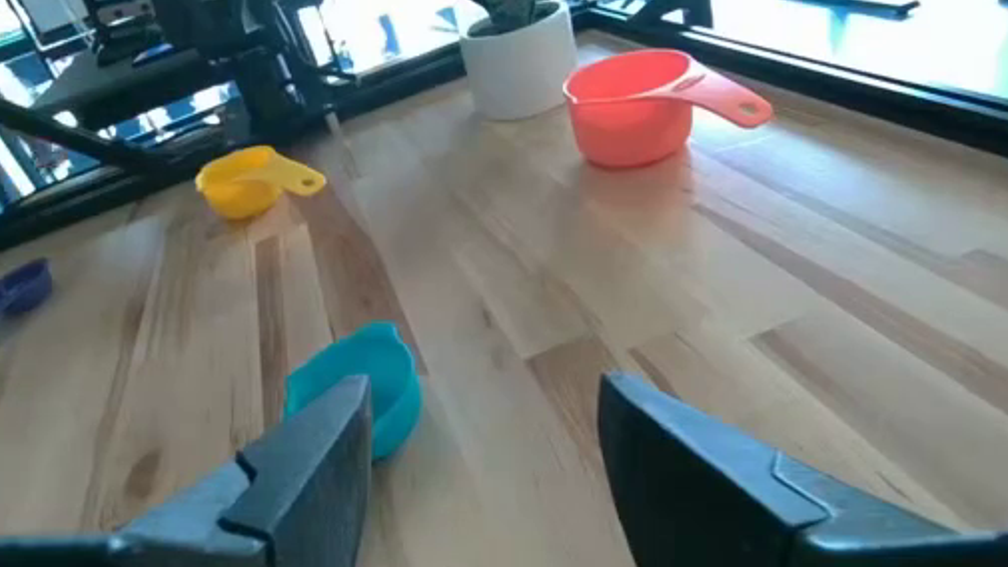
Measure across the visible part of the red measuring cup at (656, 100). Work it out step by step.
Physical span ≈ 9.6 cm
Edge pixels: (574, 129), (723, 77)
Apparent span = √((723 − 574)² + (129 − 77)²) = 158 px
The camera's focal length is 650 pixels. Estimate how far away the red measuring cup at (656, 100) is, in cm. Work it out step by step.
Depth = focal length × physical span ÷ apparent span = 650 × 9.6 ÷ 158 = 39.5 cm
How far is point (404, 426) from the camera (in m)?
0.274
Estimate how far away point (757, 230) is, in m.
0.343
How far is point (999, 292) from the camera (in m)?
0.263
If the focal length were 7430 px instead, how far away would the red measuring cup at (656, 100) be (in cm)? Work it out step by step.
Depth = focal length × physical span ÷ apparent span = 7430 × 9.6 ÷ 158 = 451.4 cm
